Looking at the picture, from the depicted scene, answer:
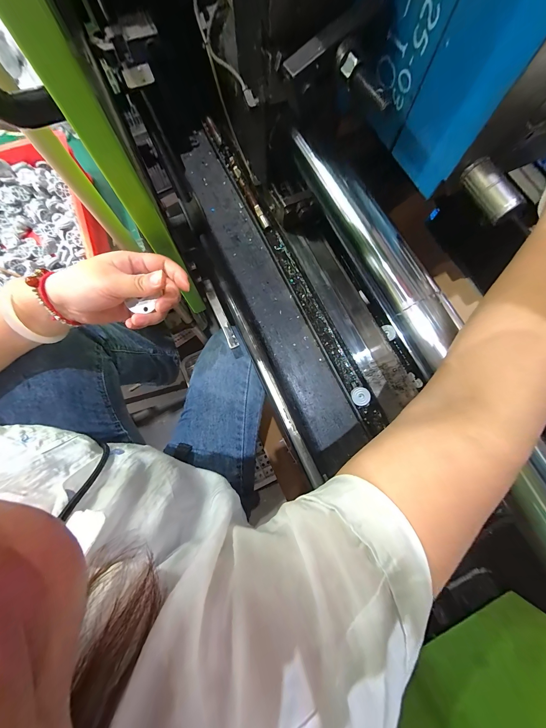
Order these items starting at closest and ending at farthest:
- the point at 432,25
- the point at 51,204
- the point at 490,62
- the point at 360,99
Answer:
the point at 490,62 < the point at 432,25 < the point at 360,99 < the point at 51,204

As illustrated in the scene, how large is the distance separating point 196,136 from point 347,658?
81.3 cm

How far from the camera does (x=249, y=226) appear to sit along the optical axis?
500 millimetres

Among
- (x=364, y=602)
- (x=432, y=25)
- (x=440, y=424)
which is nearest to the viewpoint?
(x=364, y=602)

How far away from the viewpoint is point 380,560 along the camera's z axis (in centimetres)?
12.0

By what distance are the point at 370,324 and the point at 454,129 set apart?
0.247 m

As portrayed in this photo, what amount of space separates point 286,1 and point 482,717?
66.7cm

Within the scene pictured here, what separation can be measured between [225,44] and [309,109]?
218 millimetres

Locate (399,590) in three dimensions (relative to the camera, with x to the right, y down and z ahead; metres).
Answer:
(0.059, 0.106, 0.116)

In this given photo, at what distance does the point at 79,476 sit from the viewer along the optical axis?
0.712 feet

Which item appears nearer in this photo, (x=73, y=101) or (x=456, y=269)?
(x=73, y=101)

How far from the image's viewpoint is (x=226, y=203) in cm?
51.6

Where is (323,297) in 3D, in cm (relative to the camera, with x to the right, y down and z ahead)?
(9.0, -12.0, 44.1)

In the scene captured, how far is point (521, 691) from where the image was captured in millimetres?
195

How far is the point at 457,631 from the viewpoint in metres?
0.259

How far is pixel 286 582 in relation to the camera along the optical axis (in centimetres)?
11.8

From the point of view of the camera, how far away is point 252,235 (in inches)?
19.50

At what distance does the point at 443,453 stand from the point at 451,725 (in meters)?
0.241

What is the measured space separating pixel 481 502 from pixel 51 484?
32.5 centimetres

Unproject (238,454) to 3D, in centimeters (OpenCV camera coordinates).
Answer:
(-6.1, 15.9, 43.2)

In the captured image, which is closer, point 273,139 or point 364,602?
point 364,602

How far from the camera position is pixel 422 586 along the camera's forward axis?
0.125 meters
